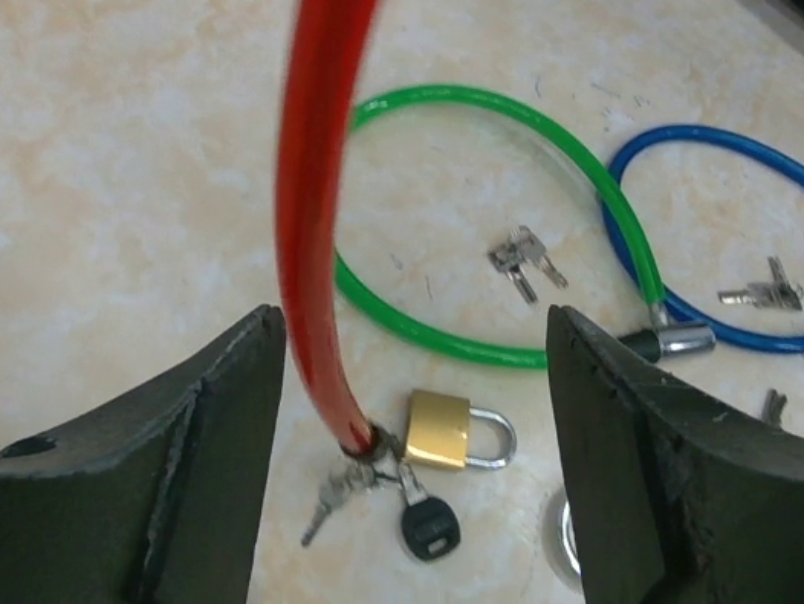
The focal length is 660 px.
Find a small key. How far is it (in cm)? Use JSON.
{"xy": [430, 523], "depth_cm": 31.7}
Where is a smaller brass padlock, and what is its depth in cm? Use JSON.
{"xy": [444, 413], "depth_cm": 33.7}
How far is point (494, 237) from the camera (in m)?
0.41
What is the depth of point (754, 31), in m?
0.58
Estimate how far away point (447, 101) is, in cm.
46.2
